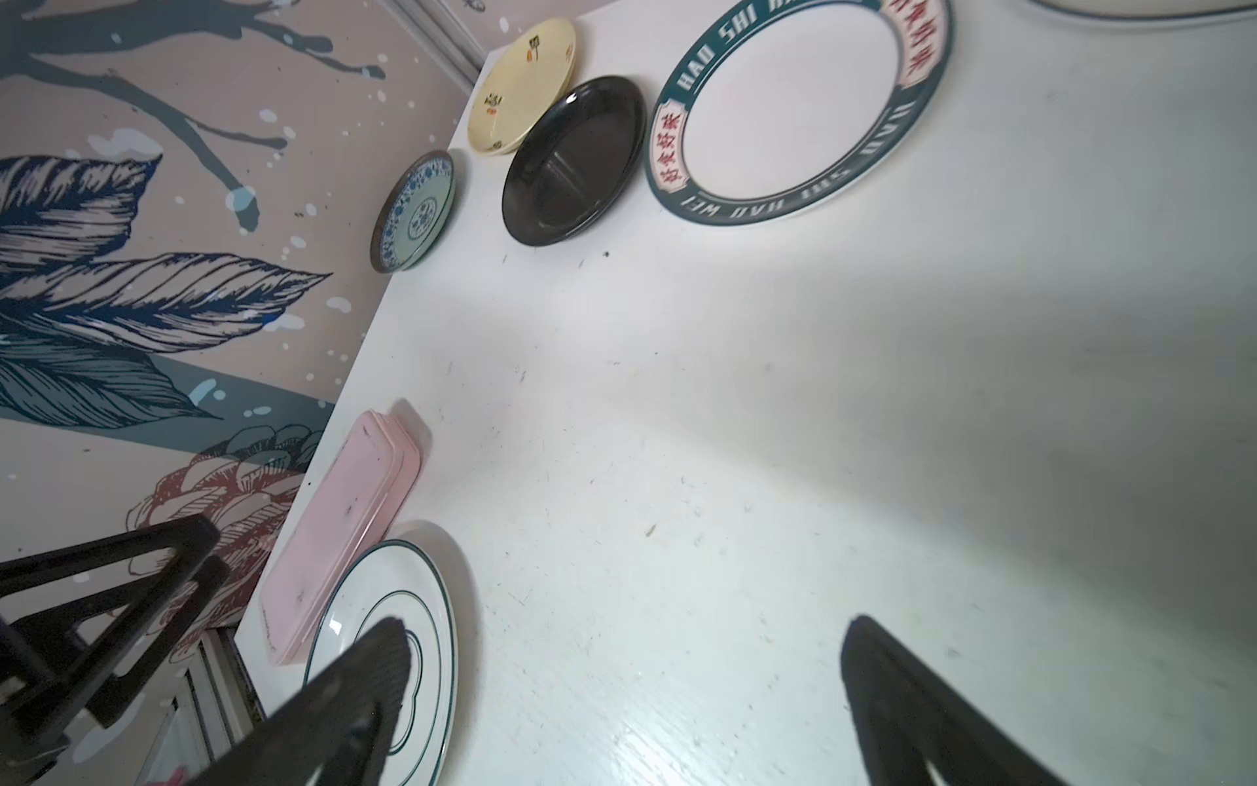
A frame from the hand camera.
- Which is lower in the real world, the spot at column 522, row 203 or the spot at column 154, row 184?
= spot at column 522, row 203
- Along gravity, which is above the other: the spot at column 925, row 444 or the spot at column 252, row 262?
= spot at column 252, row 262
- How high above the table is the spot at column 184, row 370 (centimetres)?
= 11.5
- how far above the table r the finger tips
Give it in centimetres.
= 13.6
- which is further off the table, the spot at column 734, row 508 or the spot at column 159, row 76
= spot at column 159, row 76
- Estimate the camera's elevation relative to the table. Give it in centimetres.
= 22.6
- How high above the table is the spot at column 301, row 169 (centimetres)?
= 10.1
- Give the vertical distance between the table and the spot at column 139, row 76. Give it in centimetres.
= 22.8
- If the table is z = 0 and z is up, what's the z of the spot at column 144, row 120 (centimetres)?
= 21.4
